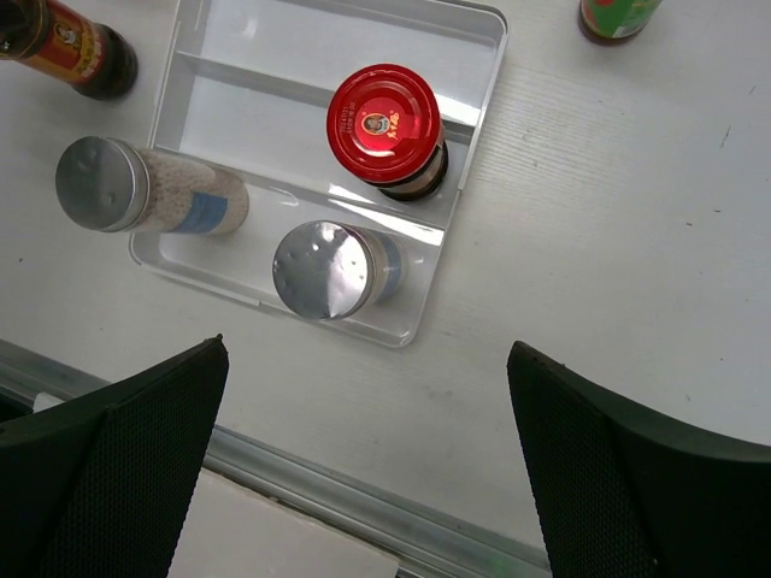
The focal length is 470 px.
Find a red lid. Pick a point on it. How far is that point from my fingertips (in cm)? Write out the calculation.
Where the fingertips would meet: pixel (365, 348), depth ≈ 14.9 cm
Red lid: pixel (383, 123), depth ≈ 26.7 cm
Ahead = object depth - fingertip depth = 26.7 - 14.9 = 11.8 cm
Right of the fingertips ≈ 0.5 cm
Down from the fingertips ≈ -11.5 cm
Straight-line distance = √(ahead² + right² + down²) = √(11.8² + 0.5² + (-11.5)²) = 16.5 cm
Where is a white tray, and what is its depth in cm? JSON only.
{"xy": [255, 71], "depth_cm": 40.7}
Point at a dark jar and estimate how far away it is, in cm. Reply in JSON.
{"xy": [46, 36], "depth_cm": 35.7}
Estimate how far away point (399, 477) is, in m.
0.429
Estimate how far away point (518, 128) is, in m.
0.387
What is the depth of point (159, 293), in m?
0.461
